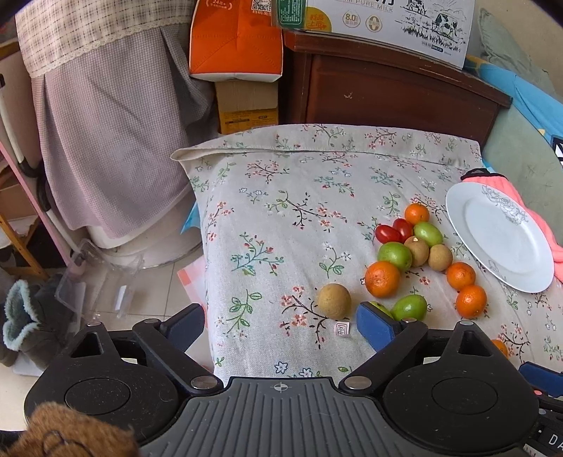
**Question:** Identify the one closer to the camera: the dark wooden cabinet or the brown round fruit near (334, 301). Tell me briefly.
**Answer:** The brown round fruit.

**Question:** Does the brown round fruit near (334, 301) measure wider than 0.01 m across? Reply YES or NO.
**Answer:** YES

**Question:** Which of the green fruit near (410, 308) or the floral cloth is the shorter distance from the camera? Answer in a sentence.
**Answer:** The nearer one is the green fruit.

